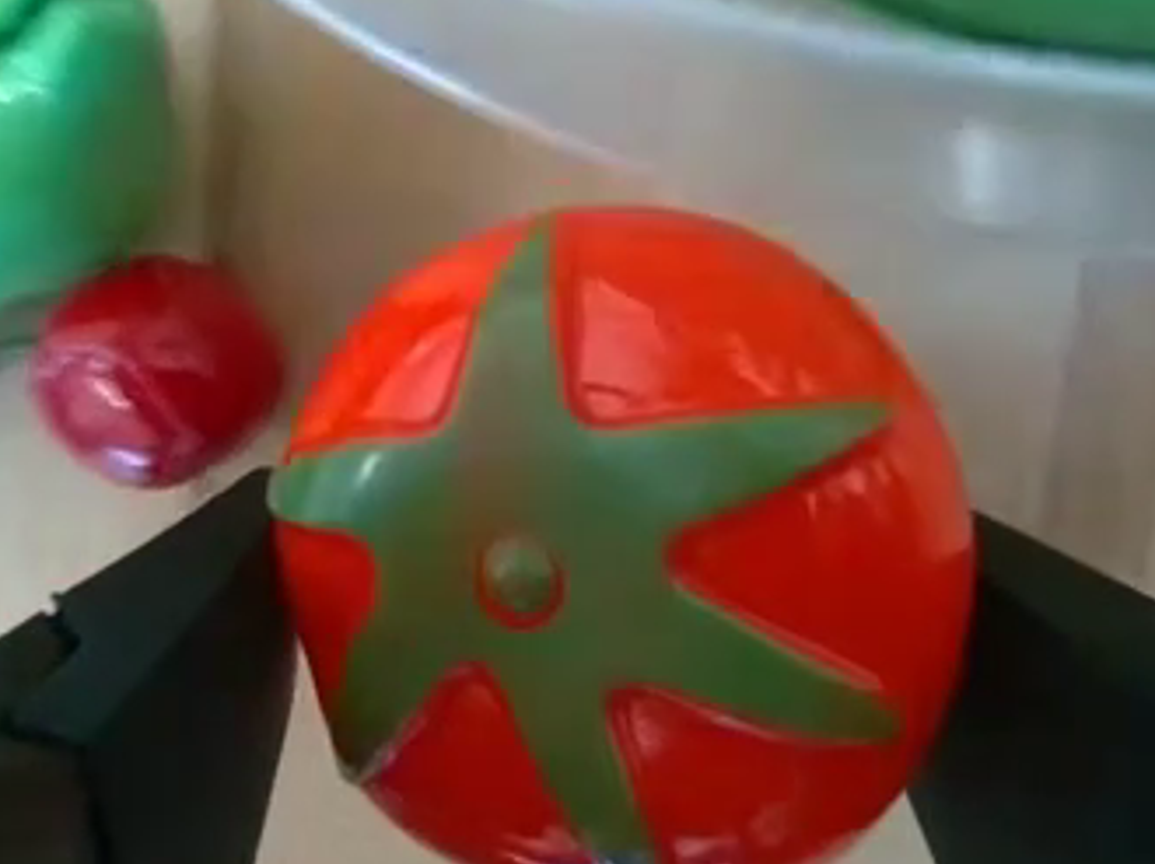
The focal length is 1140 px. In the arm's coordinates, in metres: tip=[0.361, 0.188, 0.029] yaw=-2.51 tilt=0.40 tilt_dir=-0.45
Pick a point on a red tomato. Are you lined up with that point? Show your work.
Red tomato: pixel (624, 519)
Spot straight below the gripper: (573, 520)
Gap right in the picture: about 0.008 m
Gap up in the picture: about 0.005 m
Picture right, in the arm's axes = (cos(yaw), sin(yaw)) = (cos(-2.51), sin(-2.51)) = (-0.807, -0.590)
Picture up, in the arm's axes = (-sin(yaw), cos(yaw)) = (0.590, -0.807)
Move = gap right * picture right + gap up * picture up = 0.008 * (-0.807, -0.590) + 0.005 * (0.590, -0.807) = (-0.004, -0.009) m
New position = tip + move = (0.361, 0.188) + (-0.004, -0.009) = (0.357, 0.179) m
Length of the move = sqrt((-0.004)^2 + (-0.009)^2) = 0.010 m
Lined up (within 0.02 m)? 0.010 < 0.02, so yes
